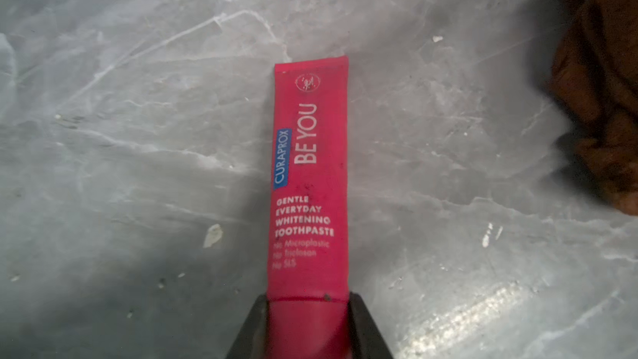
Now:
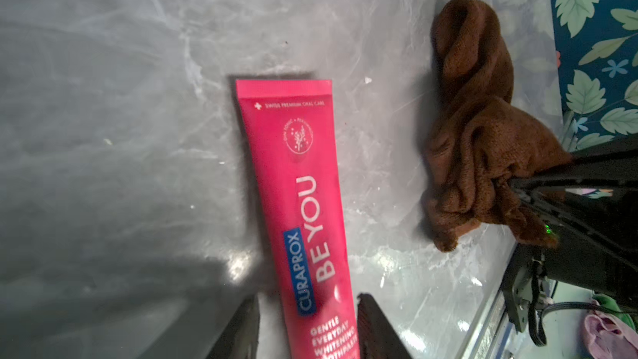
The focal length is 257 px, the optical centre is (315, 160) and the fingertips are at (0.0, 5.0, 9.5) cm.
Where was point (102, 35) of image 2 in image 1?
[249, 54]
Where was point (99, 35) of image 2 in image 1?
[248, 54]
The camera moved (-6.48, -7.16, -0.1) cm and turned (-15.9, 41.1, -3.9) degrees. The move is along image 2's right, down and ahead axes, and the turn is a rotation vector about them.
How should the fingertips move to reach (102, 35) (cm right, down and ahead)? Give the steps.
Match in image 1: (249, 54)
Lens distortion: small
With the camera's turn undone = (249, 54) rotated by (15.9, -41.1, 3.9) degrees = (-118, -213)
Shift in y = -213 − 35 = -248 px
Pixels from centre = -213 − 160 = -373 px
Depth = (focal length × move down − pixels from centre × move ahead) ÷ shift = (257 × (-7.16) − (-373) × (-0.1)) ÷ (-248) = (-1840.12 − 37.3) ÷ (-248) = -1877.42 ÷ (-248) = 7.6 cm
Right of the camera ≈ -6.3 cm
Down from the camera ≈ -3.5 cm
From the fingertips = (right, down, depth) − fingertips = (-6.3, -3.5, 7.6) − (0.0, 5.0, 9.5) = (-6.3, -8.5, -1.9) cm
Between the fingers? no
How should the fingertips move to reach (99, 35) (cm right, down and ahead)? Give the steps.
Match in image 1: (248, 54)
Lens distortion: small
With the camera's turn undone = (248, 54) rotated by (15.9, -41.1, 3.9) degrees = (-122, -215)
Shift in y = -215 − 35 = -250 px
Pixels from centre = -215 − 160 = -375 px
Depth = (focal length × move down − pixels from centre × move ahead) ÷ shift = (257 × (-7.16) − (-375) × (-0.1)) ÷ (-250) = (-1840.12 − 37.5) ÷ (-250) = -1877.62 ÷ (-250) = 7.5 cm
Right of the camera ≈ -6.3 cm
Down from the camera ≈ -3.5 cm
From the fingertips = (right, down, depth) − fingertips = (-6.3, -3.5, 7.5) − (0.0, 5.0, 9.5) = (-6.3, -8.5, -2.0) cm
Between the fingers? no
